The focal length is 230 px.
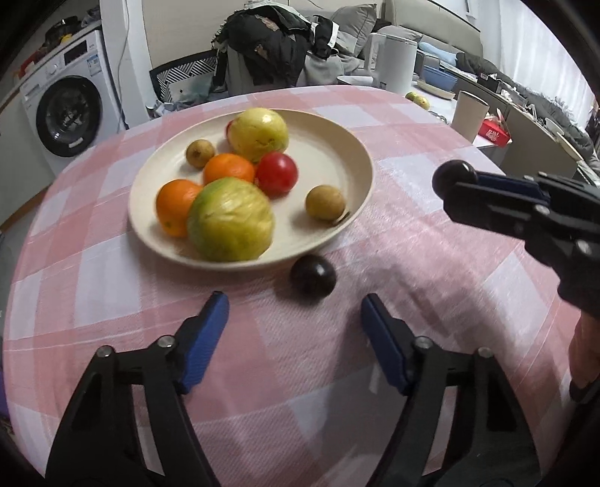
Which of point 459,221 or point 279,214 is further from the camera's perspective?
point 279,214

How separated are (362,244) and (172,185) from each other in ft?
0.486

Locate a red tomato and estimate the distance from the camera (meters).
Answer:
[276,172], 0.182 meters

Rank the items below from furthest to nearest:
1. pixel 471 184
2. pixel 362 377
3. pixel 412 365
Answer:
1. pixel 362 377
2. pixel 471 184
3. pixel 412 365

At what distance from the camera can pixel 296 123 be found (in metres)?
0.261

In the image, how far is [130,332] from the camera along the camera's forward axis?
12.4 centimetres

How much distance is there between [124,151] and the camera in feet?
0.923

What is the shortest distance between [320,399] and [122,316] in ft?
0.487

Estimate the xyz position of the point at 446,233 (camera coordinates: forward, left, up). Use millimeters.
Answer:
(175, -138, 2)

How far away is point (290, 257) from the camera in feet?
0.435

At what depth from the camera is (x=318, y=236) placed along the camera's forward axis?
165 mm

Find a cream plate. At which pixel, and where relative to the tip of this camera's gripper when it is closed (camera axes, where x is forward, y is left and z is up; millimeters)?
(338, 142), offset (102, -48, 135)

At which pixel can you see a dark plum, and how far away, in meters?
(313,277), 0.133 meters

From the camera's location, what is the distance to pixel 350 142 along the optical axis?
21.9 cm

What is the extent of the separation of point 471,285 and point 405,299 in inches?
2.72

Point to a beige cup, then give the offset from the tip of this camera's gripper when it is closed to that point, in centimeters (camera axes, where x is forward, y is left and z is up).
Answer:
(469, 112), offset (30.5, -49.3, 37.9)

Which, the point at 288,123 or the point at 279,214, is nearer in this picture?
the point at 279,214

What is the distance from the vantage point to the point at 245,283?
0.497 feet

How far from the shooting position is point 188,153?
217 millimetres

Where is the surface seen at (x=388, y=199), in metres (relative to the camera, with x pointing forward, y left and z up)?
(0.197, -0.086, 0.033)

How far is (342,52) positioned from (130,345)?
1633mm
